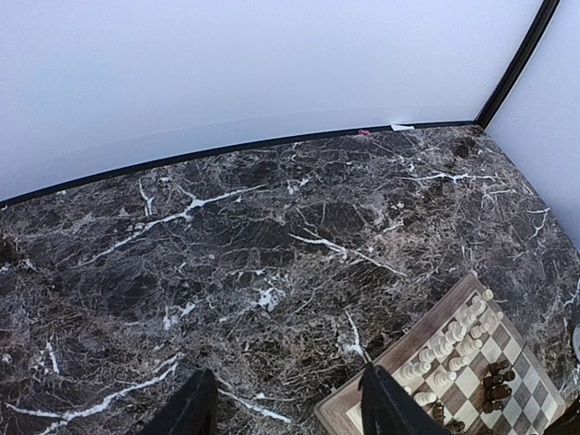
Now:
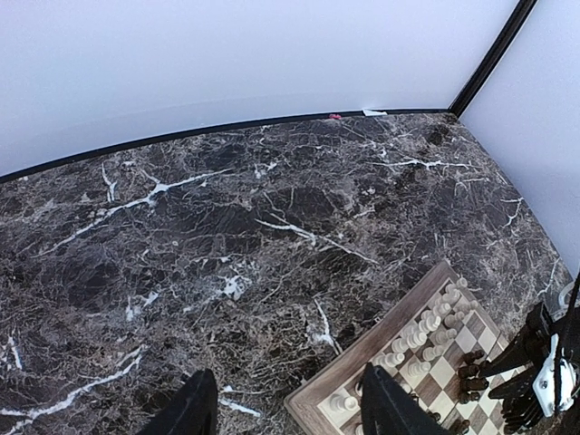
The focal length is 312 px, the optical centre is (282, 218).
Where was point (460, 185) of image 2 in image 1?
[487, 197]
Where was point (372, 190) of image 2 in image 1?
[400, 205]
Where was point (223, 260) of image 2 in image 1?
[258, 273]
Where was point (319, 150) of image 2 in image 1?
[349, 166]
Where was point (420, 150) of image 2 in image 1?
[447, 164]
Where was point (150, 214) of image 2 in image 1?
[187, 228]
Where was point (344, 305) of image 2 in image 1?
[374, 317]
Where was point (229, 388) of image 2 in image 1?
[262, 395]
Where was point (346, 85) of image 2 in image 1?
[374, 101]
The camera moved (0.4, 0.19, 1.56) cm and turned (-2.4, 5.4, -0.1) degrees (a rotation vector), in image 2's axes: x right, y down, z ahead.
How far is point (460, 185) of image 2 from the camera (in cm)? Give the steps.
Match in image 1: (487, 197)
Lens distortion: too large to triangulate
Depth by eye ≈ 54.7 cm
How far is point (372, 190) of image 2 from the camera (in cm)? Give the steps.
Match in image 1: (400, 205)
Lens distortion: too large to triangulate
Depth by eye ≈ 47.1 cm
